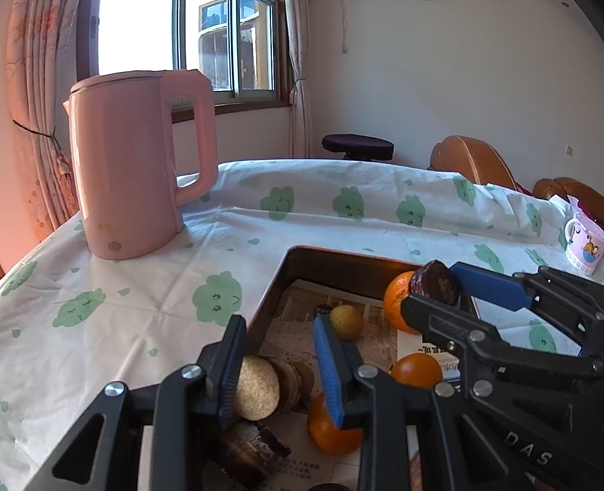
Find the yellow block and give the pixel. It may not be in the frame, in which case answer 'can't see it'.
can't see it
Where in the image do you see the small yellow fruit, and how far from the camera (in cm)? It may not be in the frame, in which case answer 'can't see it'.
(347, 322), 17.4 centimeters
